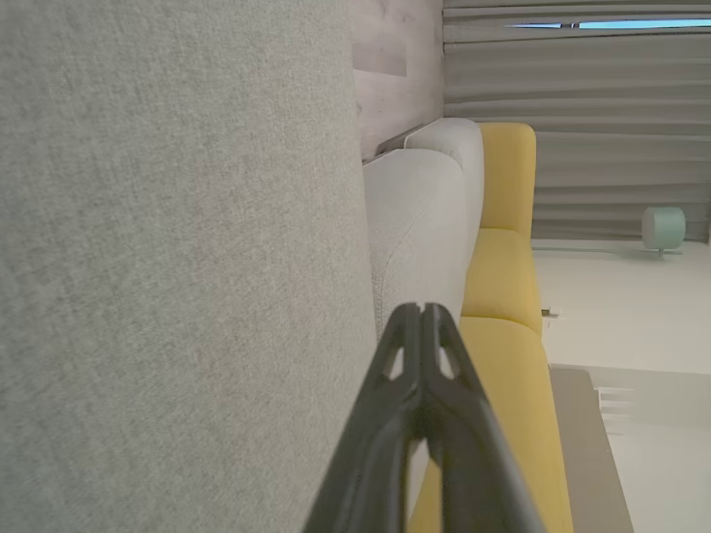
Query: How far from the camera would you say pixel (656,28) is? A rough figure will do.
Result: 297 cm
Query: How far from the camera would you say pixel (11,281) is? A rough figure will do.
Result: 12 cm
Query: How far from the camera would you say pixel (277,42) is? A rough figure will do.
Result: 24 cm
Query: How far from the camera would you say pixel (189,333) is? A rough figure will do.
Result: 18 cm
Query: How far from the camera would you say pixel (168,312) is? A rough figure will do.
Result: 17 cm
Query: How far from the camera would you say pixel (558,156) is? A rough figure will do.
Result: 342 cm
